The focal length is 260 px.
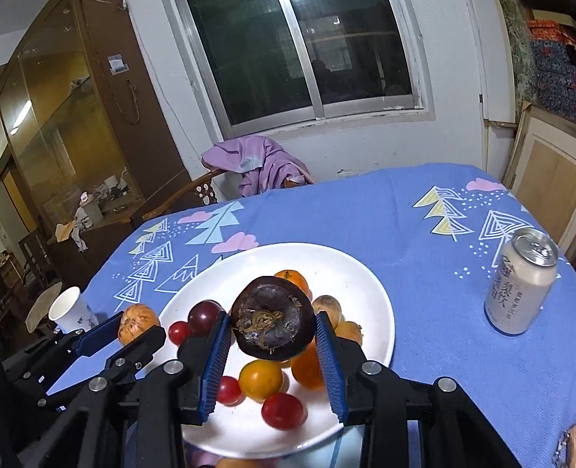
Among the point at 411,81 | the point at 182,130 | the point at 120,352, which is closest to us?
the point at 120,352

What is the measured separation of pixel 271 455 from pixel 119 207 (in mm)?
1364

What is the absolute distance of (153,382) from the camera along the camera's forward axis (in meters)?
0.062

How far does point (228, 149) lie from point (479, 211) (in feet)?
3.266

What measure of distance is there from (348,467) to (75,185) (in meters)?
1.885

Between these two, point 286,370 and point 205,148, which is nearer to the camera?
point 286,370

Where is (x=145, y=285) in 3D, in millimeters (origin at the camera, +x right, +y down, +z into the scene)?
(-250, 88, 404)

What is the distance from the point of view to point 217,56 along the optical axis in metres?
1.176

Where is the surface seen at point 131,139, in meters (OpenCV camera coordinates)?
(-0.722, -0.462, 1.009)

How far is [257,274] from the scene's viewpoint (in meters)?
0.333

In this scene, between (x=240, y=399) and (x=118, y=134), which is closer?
(x=240, y=399)

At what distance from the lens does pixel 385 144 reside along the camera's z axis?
1.176m

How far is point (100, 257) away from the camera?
1149 millimetres

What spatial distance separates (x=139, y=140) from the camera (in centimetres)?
105.7

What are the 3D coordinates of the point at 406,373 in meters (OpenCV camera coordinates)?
(0.107, 0.121, 0.190)

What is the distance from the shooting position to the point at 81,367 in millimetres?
263

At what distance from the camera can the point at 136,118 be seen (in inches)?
40.49

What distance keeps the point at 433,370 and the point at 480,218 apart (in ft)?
0.838

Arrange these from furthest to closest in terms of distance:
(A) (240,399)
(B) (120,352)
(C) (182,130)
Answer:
(C) (182,130) → (A) (240,399) → (B) (120,352)

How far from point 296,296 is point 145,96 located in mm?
1433

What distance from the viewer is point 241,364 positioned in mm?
235

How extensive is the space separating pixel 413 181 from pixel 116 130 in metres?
1.151
